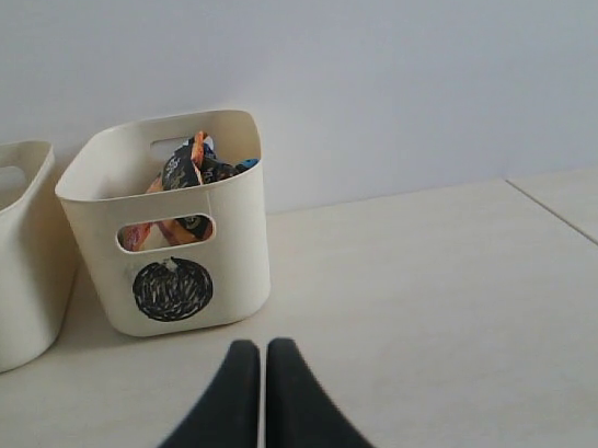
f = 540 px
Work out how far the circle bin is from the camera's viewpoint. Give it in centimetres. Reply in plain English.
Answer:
Maybe 44.7 centimeters.
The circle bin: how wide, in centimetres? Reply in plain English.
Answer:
About 15.9 centimeters, judging by the image.
